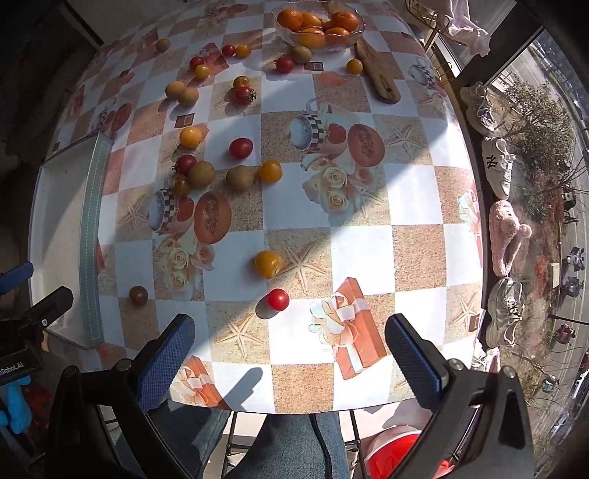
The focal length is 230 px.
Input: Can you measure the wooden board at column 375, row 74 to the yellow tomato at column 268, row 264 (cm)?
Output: 26.5 centimetres.
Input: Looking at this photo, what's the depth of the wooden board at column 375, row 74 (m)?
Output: 0.204 metres.
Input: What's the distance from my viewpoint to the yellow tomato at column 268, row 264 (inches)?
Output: 7.6 inches.
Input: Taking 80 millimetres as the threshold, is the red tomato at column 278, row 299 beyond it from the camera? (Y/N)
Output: Y.
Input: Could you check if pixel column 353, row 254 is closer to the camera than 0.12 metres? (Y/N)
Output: N.
